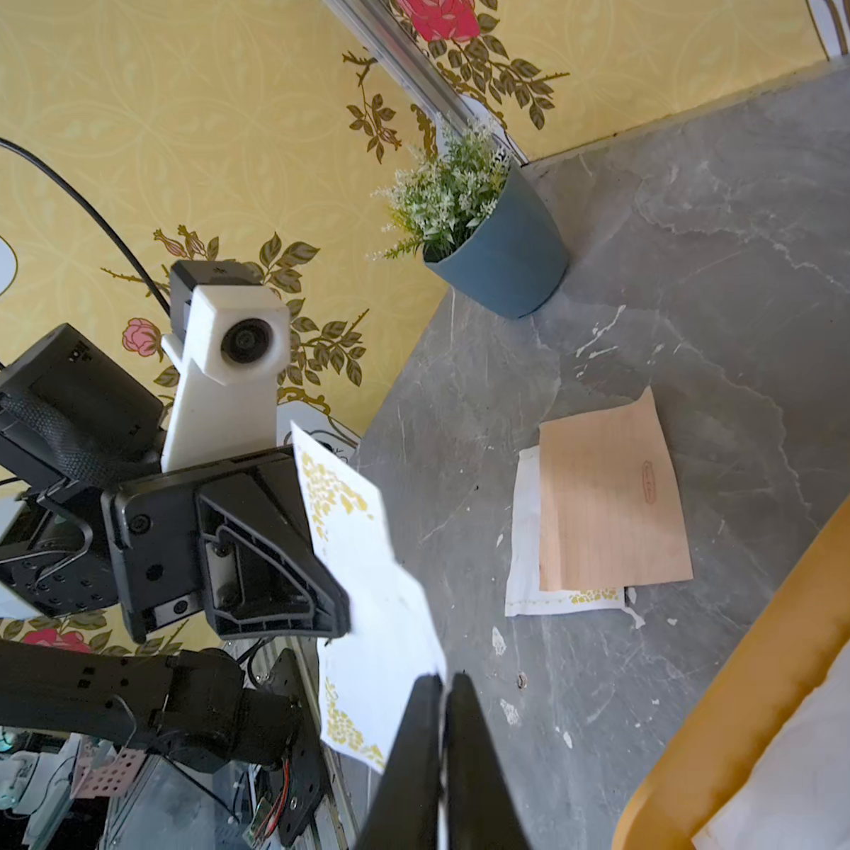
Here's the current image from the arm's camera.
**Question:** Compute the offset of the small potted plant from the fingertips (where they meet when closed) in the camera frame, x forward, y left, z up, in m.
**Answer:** (0.363, -0.033, 0.248)

